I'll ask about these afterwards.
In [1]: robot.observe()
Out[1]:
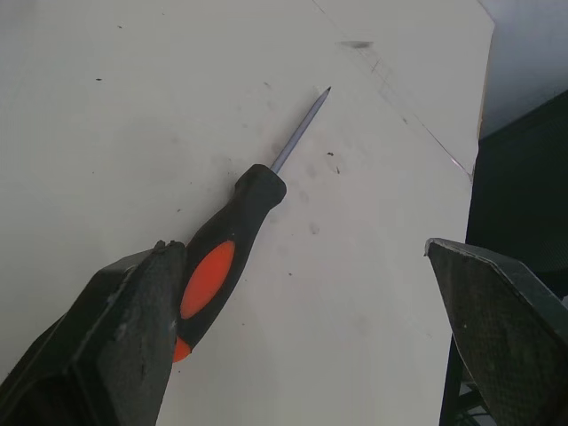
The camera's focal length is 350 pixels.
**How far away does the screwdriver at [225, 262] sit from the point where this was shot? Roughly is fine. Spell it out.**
Thirteen centimetres

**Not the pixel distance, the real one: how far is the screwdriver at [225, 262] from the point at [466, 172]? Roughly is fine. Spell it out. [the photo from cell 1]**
Twenty-seven centimetres

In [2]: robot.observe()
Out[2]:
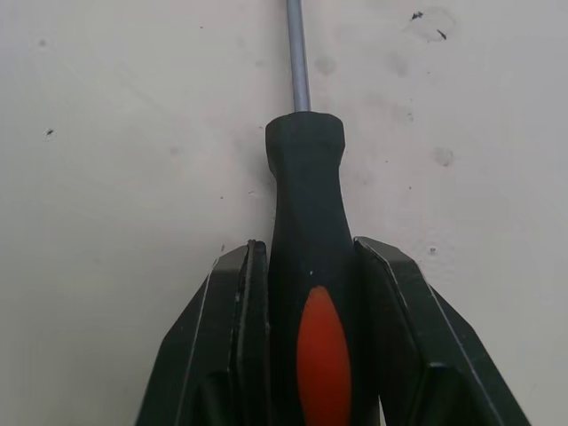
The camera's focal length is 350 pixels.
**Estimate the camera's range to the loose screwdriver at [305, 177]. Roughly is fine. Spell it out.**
Nine centimetres

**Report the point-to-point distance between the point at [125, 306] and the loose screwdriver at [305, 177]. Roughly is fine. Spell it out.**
Six centimetres

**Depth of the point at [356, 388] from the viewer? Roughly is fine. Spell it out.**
Seven centimetres

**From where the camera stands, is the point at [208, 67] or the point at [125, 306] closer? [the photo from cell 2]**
The point at [125, 306]

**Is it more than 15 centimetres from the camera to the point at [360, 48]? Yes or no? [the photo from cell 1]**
Yes

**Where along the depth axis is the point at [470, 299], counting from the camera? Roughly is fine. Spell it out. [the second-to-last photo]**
Eight centimetres

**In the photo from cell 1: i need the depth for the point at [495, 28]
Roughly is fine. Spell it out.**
Fifty-four centimetres

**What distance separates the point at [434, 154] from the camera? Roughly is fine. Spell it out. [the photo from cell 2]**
Eleven centimetres

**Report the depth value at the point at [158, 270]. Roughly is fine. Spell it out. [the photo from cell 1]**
Eight centimetres

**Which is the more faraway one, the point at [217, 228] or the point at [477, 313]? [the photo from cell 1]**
The point at [217, 228]

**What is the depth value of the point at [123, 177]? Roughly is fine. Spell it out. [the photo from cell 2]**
Eleven centimetres

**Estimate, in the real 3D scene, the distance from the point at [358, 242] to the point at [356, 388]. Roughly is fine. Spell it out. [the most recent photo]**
Four centimetres

